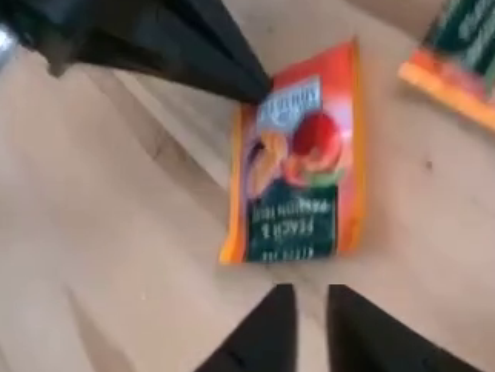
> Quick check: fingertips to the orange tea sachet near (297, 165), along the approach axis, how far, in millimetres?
Estimated 92mm.
